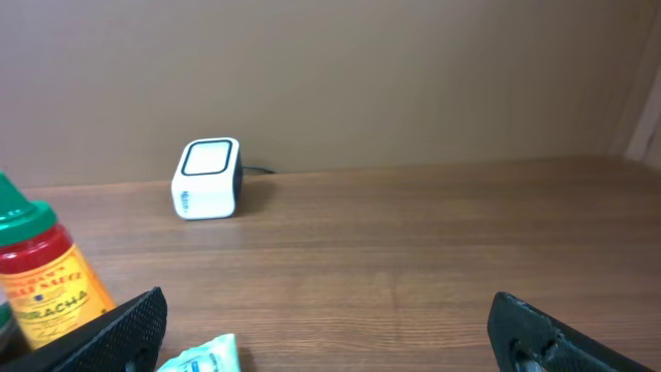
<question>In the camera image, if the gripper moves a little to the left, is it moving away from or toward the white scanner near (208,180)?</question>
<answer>toward</answer>
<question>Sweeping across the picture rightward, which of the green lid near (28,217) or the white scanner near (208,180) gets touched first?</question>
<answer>the green lid</answer>
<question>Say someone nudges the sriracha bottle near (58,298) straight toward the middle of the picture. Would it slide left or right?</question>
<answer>right</answer>
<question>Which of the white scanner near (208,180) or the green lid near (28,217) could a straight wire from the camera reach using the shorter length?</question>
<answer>the green lid</answer>
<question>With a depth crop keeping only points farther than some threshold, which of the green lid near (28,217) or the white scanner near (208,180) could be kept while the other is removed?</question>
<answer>the white scanner</answer>
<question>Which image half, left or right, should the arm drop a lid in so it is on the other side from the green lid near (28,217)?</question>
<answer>right</answer>
